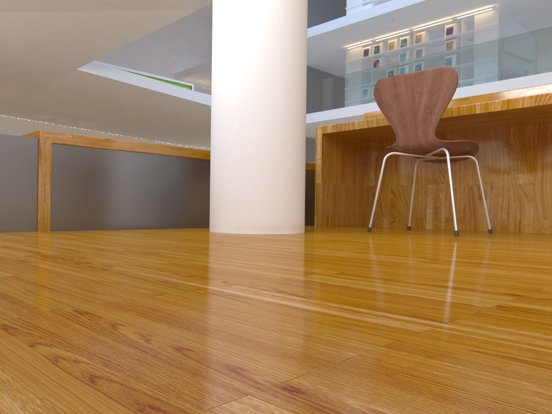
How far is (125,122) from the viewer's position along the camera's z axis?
40.5ft

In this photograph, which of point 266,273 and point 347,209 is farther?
point 347,209

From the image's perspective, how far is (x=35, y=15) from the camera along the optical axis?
6.32 m

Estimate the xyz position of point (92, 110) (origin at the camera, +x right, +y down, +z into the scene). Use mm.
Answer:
(-4279, -2256, 11144)

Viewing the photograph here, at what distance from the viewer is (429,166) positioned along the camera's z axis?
2827 mm

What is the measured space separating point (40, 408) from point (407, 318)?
0.32 metres

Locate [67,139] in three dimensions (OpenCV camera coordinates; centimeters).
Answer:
(-87, -28, 200)

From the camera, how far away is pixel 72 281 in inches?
25.4

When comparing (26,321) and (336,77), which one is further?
(336,77)

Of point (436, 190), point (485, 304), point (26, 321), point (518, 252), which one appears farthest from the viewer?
point (436, 190)

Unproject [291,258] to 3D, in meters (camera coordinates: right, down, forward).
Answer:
(0.03, 0.11, 0.99)

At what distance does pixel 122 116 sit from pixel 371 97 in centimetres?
601

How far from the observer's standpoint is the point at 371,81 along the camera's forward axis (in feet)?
33.2

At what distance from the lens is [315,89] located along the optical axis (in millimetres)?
11178

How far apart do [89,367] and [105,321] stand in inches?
5.0

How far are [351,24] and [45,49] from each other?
618cm

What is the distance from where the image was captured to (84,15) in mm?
6374

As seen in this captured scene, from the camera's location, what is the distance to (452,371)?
0.99 ft

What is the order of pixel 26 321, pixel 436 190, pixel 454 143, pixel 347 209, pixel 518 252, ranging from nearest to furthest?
pixel 26 321 → pixel 518 252 → pixel 454 143 → pixel 436 190 → pixel 347 209

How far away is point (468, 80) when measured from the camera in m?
8.65

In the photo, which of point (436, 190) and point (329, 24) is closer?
point (436, 190)

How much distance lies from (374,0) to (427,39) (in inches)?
71.1

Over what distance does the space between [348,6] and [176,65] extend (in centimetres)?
599
